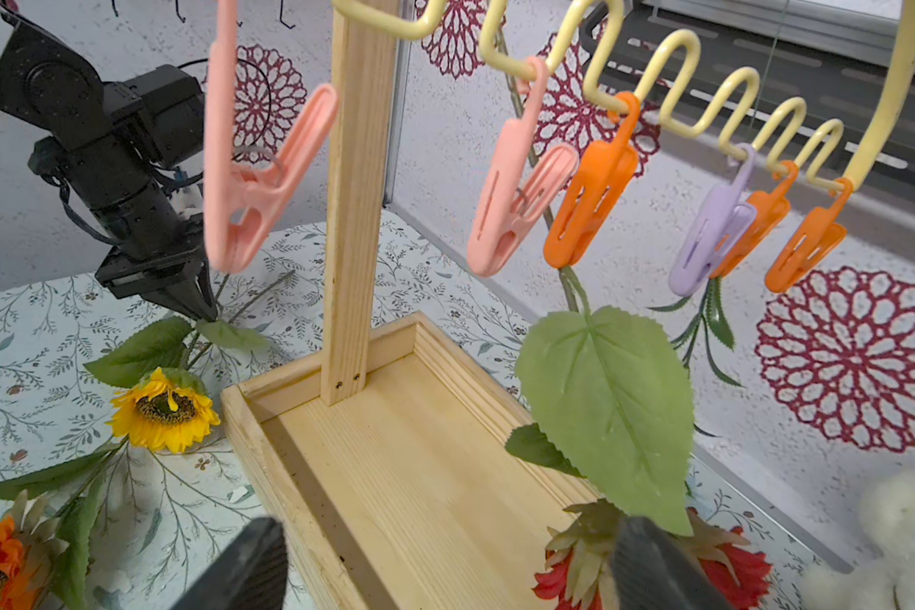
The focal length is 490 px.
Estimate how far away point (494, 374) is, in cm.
61.7
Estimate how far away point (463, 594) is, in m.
0.397
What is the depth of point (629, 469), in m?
0.189
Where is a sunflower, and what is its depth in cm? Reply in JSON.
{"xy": [163, 414], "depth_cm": 45.1}
